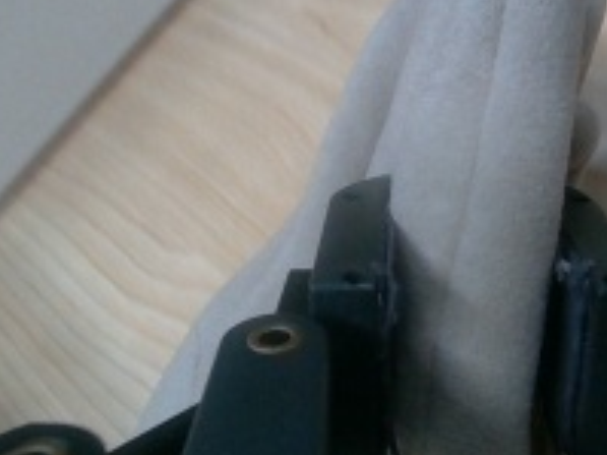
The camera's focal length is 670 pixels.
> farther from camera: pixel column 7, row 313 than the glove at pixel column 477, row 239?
yes
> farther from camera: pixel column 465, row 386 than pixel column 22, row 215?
no
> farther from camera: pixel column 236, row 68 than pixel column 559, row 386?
yes
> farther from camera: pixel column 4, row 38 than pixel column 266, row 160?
yes
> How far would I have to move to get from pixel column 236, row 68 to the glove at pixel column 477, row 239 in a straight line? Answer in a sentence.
The distance is about 18.6 centimetres.
